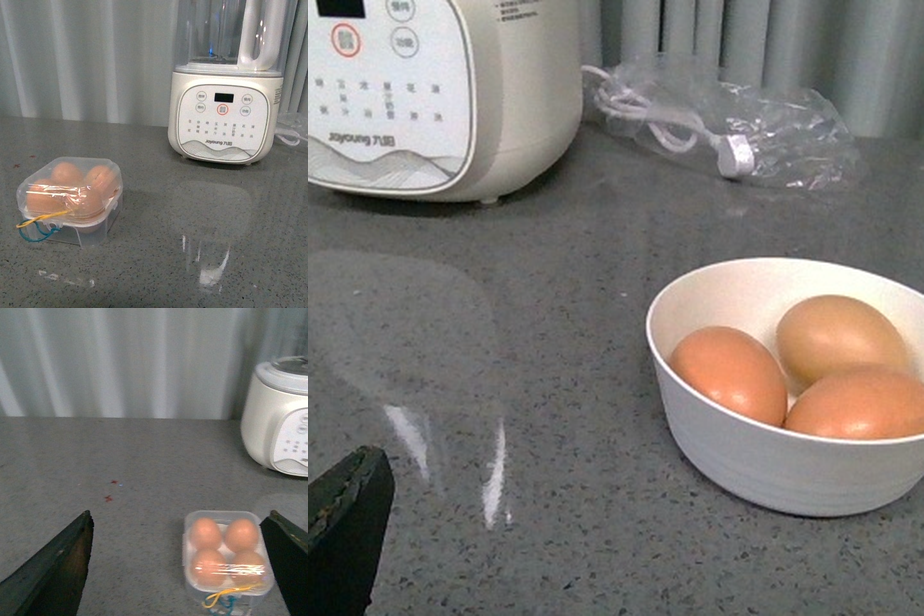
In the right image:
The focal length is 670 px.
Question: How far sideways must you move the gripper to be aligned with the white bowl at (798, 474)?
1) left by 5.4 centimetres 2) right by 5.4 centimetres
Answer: 2

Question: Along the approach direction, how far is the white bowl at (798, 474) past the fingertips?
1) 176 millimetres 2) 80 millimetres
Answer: 2

